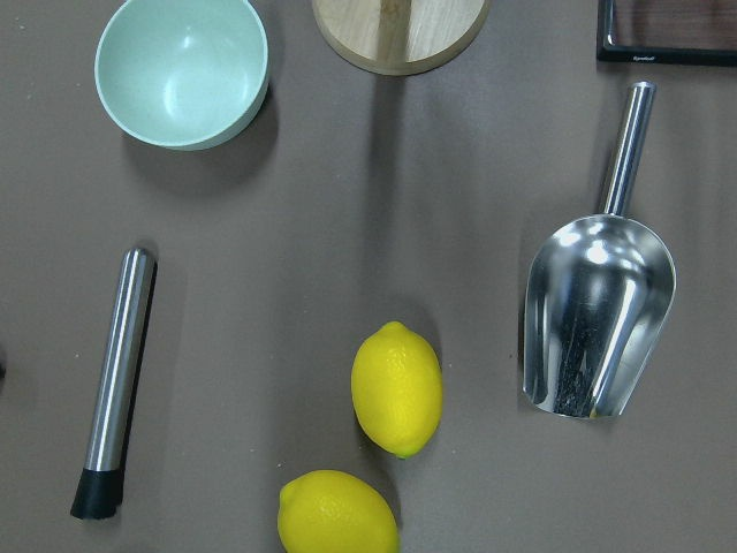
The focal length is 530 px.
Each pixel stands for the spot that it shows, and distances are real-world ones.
Point (339, 447) and point (469, 334) are 0.133m apart.
Judging by eye, point (179, 406) is 0.425m from the camera.
Relative to the camera, point (259, 78) sits at a depth of 0.393m.
Point (73, 115) sits 0.463m from the camera.
The direct distance between point (179, 406) and point (309, 338) works out to 0.118m.
A string stretched from point (8, 527) to point (73, 115) would measure 0.345m.
Point (469, 334) lies at roughly 0.410m from the camera.
